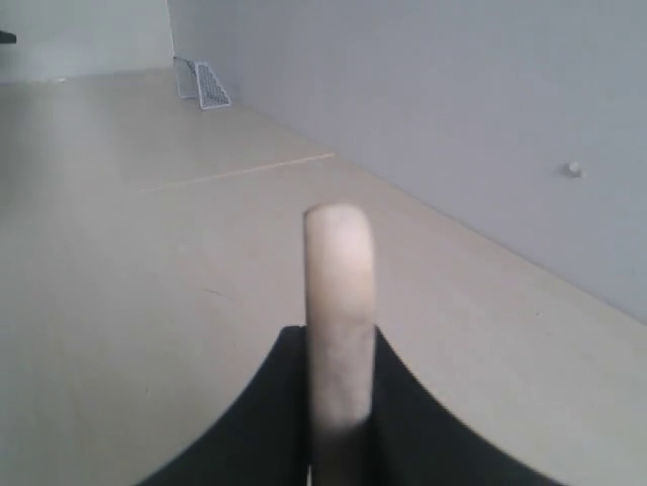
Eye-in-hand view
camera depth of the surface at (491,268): 596 millimeters
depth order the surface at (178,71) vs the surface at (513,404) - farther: the surface at (178,71)
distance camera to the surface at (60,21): 1714 millimeters
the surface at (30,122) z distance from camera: 1278 millimeters
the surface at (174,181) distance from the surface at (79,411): 521 millimeters
